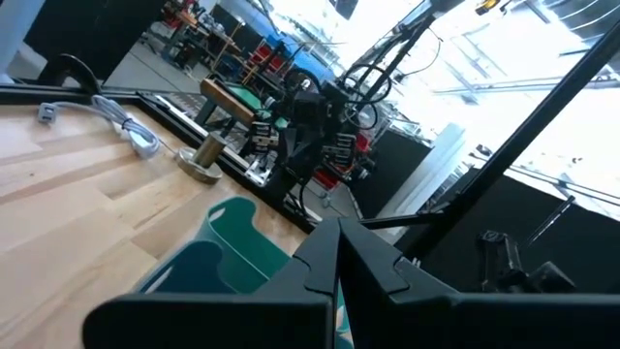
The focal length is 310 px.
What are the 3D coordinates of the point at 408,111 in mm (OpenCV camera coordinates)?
(1473, -1001, 4799)

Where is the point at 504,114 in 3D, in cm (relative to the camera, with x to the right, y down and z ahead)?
(245.9, -79.9, 398.3)

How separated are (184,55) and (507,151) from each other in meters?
5.200

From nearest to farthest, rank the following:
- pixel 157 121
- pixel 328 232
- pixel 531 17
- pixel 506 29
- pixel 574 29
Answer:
pixel 328 232
pixel 157 121
pixel 574 29
pixel 531 17
pixel 506 29

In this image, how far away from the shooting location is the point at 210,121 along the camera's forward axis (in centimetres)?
191.9

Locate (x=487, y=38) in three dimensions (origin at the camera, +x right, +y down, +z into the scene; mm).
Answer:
(2101, -1663, 3717)

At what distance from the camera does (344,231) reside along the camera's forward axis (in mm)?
92

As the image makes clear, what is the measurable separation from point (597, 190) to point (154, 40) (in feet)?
19.773

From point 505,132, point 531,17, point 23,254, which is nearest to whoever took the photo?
point 23,254

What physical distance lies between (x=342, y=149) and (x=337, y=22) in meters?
4.484

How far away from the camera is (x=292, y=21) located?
15.088ft

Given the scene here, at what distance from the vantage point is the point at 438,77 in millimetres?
4590

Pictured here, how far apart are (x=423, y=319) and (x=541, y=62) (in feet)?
14.215

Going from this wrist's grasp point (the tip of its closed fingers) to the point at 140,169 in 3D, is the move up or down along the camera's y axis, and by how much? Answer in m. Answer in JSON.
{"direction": "up", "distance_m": 0.032}

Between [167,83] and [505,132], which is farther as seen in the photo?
[167,83]

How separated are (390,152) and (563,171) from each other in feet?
6.874

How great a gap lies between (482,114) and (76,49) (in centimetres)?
470.8

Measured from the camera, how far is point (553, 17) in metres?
2.702

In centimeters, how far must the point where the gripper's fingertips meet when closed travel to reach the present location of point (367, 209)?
485.5

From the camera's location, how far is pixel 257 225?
0.598m

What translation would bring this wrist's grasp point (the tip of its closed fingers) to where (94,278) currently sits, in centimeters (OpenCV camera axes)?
(-20.7, 7.2, 17.1)

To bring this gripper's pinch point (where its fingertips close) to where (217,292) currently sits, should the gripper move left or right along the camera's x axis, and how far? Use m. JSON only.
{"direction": "left", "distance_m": 0.101}

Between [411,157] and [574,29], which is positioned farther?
[411,157]

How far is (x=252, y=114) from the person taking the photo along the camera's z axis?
175.6 centimetres

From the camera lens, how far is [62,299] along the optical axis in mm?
247

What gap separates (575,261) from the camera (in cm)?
207.2

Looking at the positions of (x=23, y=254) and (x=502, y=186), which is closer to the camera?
(x=23, y=254)
